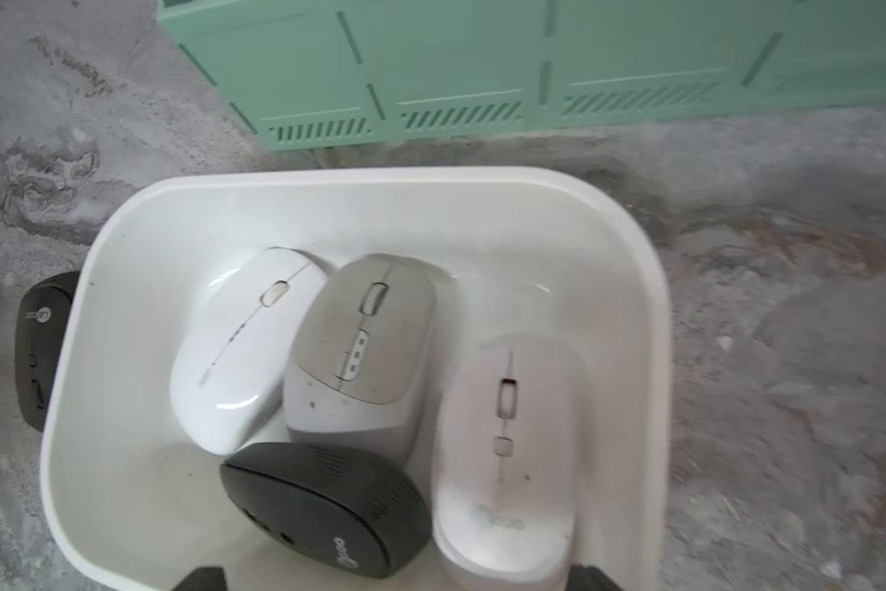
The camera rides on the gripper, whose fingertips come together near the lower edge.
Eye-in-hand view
The TCP reaches the white storage box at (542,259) after a tool-frame translation of 6.3 cm right, 4.1 cm up and 12.0 cm forward.
